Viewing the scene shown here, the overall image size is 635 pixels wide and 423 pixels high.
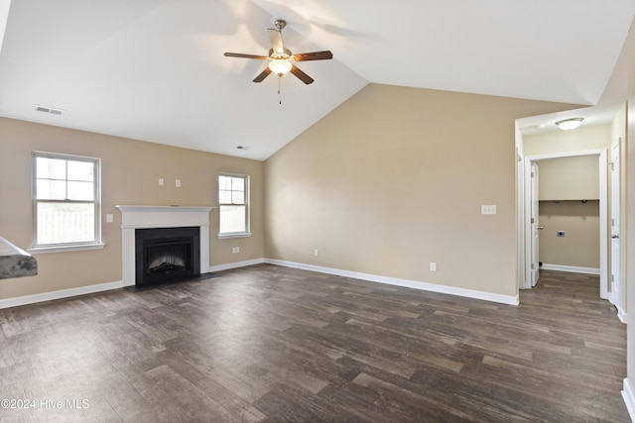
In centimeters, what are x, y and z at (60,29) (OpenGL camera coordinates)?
(-234, 166, -271)

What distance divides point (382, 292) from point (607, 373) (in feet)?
8.15

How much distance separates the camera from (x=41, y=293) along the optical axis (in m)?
4.05

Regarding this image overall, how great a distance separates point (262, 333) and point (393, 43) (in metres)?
3.28

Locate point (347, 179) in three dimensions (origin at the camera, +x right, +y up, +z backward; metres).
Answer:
(0.55, 0.58, -5.46)

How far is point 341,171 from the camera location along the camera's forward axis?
5.55 metres

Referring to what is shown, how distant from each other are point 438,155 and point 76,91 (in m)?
4.78

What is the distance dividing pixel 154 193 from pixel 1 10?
3.14 m

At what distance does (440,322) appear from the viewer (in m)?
3.26

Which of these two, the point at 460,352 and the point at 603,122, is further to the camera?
the point at 603,122

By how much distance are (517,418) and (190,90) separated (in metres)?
4.70

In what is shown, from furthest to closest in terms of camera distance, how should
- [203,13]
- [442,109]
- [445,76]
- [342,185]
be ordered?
[342,185], [442,109], [445,76], [203,13]

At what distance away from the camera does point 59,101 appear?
3670mm

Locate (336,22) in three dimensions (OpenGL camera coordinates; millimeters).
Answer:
(197, 1931, -3041)

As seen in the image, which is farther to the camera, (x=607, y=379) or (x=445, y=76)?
(x=445, y=76)

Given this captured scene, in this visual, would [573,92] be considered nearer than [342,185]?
Yes

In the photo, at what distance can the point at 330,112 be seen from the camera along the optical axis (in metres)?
5.69

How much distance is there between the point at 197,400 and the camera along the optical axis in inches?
77.6

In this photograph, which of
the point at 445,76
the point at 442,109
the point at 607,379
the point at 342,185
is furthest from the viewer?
the point at 342,185

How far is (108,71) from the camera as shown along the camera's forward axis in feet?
11.1

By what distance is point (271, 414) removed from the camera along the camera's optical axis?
1.84 metres

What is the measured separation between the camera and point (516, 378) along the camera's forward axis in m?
2.20

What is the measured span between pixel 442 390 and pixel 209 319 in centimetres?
249
